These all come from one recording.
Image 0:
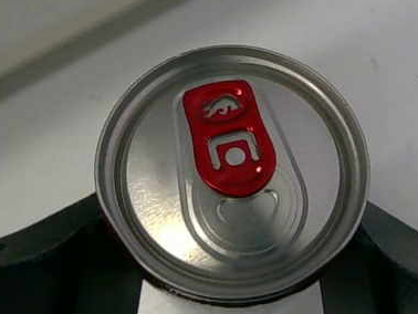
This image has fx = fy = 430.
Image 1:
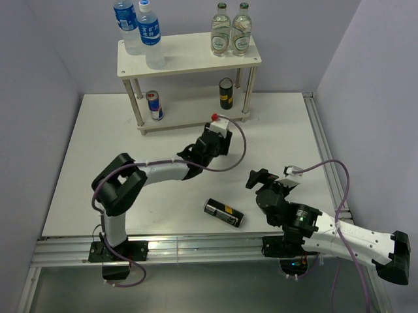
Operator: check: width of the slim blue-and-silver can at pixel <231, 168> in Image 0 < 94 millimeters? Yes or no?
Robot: yes
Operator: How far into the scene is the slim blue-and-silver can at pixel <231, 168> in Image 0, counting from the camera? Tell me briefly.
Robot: About 76 millimeters.
